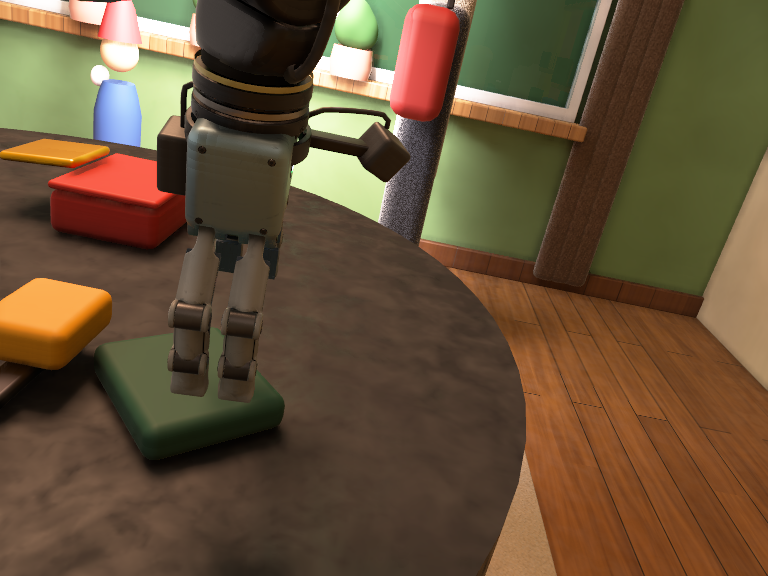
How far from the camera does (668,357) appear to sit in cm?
278.7

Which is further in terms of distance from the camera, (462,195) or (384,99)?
(462,195)

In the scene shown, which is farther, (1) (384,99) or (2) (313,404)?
(1) (384,99)

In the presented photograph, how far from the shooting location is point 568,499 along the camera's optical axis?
68.53 inches

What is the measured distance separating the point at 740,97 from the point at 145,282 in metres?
3.109

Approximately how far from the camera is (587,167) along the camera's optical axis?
3.003 metres

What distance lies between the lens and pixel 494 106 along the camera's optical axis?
2975mm

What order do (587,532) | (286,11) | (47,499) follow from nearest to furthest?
(286,11) → (47,499) → (587,532)

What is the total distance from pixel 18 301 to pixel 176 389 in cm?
19.7

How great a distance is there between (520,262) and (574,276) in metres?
0.284

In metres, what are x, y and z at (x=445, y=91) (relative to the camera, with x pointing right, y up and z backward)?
(0.182, 0.583, -1.838)

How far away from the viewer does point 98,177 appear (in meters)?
0.764

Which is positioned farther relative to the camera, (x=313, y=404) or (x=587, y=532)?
(x=587, y=532)

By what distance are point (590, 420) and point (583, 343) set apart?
2.125 feet

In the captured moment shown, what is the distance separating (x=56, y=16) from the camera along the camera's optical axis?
284.0cm

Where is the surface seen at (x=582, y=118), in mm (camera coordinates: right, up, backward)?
(943, 805, -2942)

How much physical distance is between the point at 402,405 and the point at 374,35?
255.3cm

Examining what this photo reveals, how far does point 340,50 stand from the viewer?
277.0 centimetres

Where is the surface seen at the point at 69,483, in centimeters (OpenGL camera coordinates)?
(-20.1, -12.5, -39.7)

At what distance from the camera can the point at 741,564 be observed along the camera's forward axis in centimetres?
163.7

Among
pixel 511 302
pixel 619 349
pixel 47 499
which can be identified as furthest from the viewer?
pixel 511 302

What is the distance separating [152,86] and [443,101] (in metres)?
1.746

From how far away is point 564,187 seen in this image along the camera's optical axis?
305.2 cm
